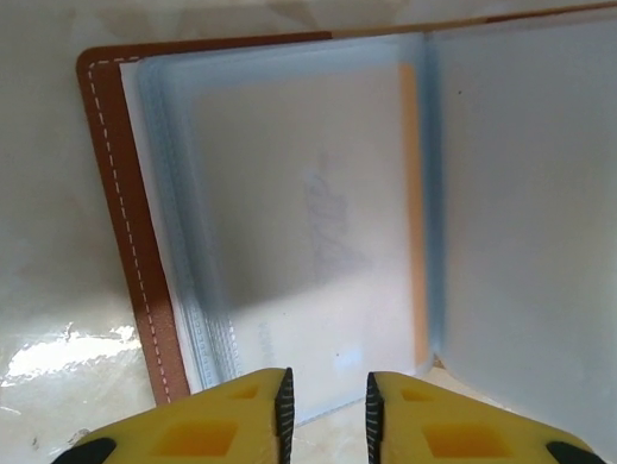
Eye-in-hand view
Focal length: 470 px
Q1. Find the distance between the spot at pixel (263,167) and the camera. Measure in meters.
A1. 0.107

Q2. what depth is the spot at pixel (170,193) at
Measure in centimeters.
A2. 10.3

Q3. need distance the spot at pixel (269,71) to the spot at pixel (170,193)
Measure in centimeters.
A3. 3.4

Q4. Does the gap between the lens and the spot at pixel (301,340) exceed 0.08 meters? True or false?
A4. True

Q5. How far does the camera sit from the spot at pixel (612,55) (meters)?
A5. 0.075

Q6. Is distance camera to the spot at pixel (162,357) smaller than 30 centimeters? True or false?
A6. True

